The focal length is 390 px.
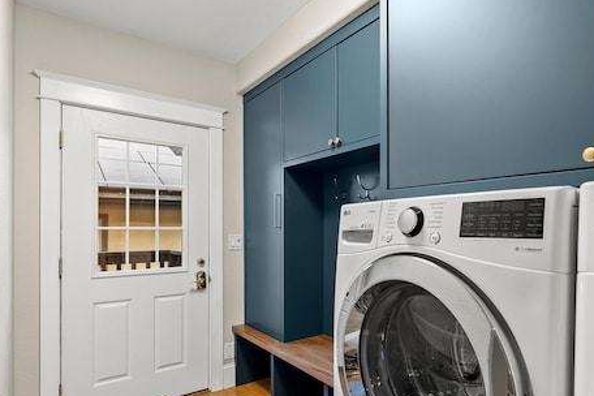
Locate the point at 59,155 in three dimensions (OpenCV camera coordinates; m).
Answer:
(-1.34, -0.23, 2.40)

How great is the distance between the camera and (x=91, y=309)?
2.43 metres

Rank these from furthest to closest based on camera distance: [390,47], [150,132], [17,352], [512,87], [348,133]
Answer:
[150,132], [17,352], [348,133], [390,47], [512,87]

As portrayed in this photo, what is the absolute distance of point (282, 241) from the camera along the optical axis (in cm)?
247

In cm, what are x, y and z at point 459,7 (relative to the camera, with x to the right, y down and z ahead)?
(49, -57, 116)

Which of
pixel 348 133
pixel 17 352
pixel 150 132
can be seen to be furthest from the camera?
pixel 150 132

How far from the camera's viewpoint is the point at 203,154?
9.34 feet

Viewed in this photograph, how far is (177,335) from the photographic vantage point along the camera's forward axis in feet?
8.78

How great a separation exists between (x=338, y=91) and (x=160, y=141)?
1313 mm

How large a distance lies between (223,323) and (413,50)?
7.46 ft

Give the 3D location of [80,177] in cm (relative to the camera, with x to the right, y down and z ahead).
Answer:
(-126, -11, 246)

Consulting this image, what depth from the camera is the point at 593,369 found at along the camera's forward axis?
591 millimetres

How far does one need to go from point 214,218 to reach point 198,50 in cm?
116

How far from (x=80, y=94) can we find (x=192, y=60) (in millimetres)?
763

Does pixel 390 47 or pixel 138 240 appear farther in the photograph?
pixel 138 240

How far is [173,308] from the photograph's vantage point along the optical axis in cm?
268

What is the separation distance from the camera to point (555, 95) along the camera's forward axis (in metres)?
0.91

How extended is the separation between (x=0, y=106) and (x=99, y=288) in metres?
1.24

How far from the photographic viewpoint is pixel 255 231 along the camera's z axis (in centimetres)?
280

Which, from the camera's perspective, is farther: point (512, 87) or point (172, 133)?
point (172, 133)

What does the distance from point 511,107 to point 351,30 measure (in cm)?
113

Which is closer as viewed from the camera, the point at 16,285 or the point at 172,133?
the point at 16,285

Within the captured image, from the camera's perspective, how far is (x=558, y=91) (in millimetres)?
904
